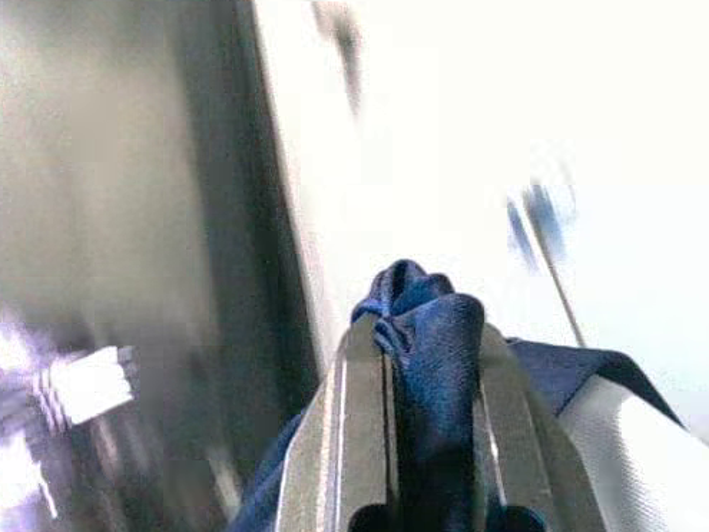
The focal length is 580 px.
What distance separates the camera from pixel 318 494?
67 mm

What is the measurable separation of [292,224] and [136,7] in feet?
1.366

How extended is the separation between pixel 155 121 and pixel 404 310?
2.690ft

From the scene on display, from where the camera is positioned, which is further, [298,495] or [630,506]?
[630,506]

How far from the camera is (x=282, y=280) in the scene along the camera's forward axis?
81.8 cm

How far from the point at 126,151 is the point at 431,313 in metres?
0.810

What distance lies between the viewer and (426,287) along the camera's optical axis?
10.5 centimetres

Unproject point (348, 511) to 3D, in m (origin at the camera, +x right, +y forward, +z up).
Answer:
(-0.001, 0.065, -0.027)

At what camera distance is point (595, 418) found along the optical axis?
3.92 inches

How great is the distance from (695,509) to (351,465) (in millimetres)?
56

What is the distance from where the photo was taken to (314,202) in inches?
32.38

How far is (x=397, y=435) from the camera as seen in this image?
78mm

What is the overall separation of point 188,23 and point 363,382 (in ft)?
3.059

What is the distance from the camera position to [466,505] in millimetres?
74

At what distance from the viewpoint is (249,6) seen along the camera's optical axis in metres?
0.917

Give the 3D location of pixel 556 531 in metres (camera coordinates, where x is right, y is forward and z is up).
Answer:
(0.022, 0.063, -0.028)

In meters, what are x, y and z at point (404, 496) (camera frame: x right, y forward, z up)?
(0.007, 0.076, -0.030)

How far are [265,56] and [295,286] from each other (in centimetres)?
38.3

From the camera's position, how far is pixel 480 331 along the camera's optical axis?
8.6cm
